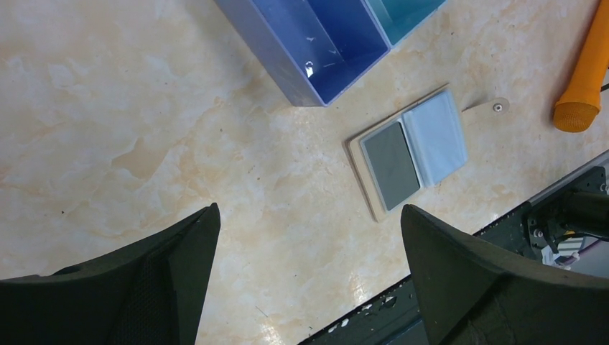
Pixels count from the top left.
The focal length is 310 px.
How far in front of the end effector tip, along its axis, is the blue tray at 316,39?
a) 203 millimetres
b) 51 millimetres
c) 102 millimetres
a) 203 millimetres
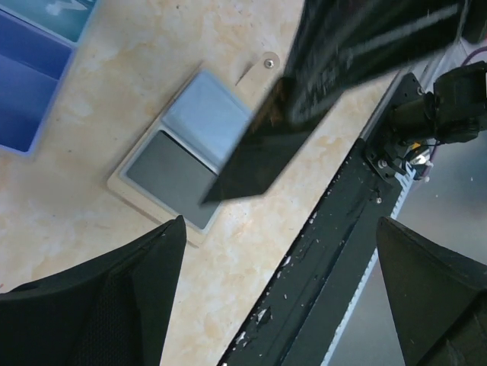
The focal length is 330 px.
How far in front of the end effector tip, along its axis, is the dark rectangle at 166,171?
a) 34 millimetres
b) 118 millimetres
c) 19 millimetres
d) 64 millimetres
b) 118 millimetres
